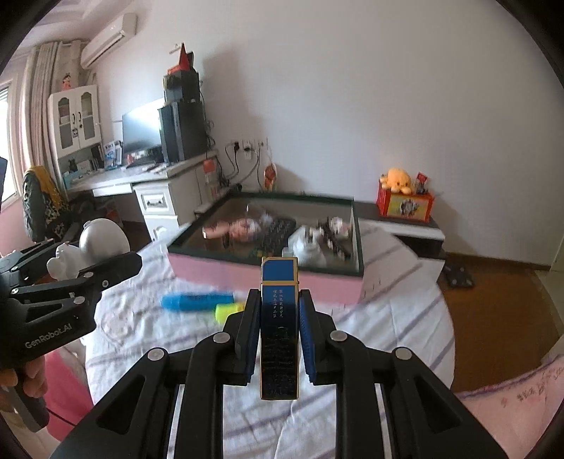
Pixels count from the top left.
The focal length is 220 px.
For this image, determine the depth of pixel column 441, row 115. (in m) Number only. 0.878
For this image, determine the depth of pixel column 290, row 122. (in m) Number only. 1.173
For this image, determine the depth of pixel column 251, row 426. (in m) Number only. 0.140
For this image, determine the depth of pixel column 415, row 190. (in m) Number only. 1.068
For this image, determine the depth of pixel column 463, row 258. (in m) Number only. 1.280
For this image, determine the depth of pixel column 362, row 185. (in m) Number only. 1.271
